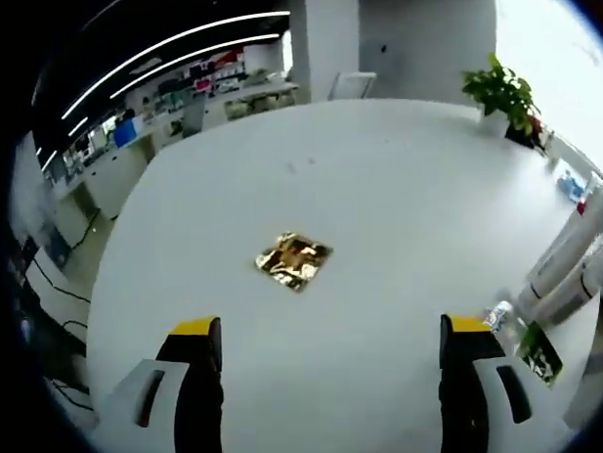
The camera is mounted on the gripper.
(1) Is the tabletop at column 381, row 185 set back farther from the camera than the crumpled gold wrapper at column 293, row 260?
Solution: Yep.
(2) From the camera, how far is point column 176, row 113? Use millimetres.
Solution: 1834 millimetres.
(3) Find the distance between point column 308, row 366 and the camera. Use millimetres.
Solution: 141 millimetres.
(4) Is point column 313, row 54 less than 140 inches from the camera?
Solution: Yep.
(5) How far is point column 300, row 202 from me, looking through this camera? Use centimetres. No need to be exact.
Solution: 29 centimetres.
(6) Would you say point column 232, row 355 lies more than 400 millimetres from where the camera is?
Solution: Nope.
